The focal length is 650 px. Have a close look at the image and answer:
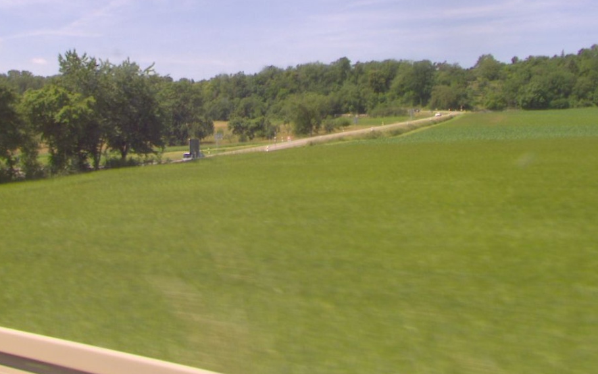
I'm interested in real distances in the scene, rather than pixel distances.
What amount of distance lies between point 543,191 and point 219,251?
17265 millimetres

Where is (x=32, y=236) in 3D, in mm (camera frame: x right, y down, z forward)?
(-8008, 1464, 18505)

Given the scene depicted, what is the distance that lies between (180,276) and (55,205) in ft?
54.6

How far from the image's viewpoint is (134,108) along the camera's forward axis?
5546 cm

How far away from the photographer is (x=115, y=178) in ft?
144

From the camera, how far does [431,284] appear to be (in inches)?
497

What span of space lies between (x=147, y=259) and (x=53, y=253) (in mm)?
2728

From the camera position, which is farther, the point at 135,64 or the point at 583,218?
the point at 135,64

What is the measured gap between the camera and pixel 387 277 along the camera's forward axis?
520 inches

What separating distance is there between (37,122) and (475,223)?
4021 centimetres

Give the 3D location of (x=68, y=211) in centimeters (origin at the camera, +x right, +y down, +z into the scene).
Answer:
(-936, 100, 2524)

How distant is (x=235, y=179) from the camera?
131ft

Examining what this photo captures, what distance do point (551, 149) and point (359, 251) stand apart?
53.6 metres

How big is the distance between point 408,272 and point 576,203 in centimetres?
1341

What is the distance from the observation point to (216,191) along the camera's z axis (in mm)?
32082

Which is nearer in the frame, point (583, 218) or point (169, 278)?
point (169, 278)

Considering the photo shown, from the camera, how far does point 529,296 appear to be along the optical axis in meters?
12.0

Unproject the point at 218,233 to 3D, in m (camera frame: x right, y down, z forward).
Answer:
(-2.36, 1.31, 18.80)

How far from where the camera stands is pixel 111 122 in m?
53.6

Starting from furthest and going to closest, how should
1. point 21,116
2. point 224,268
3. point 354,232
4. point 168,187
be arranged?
point 21,116 > point 168,187 > point 354,232 > point 224,268

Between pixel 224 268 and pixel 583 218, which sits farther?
pixel 583 218

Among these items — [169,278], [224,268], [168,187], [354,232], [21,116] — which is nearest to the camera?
[169,278]

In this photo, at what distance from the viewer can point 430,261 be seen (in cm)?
1467
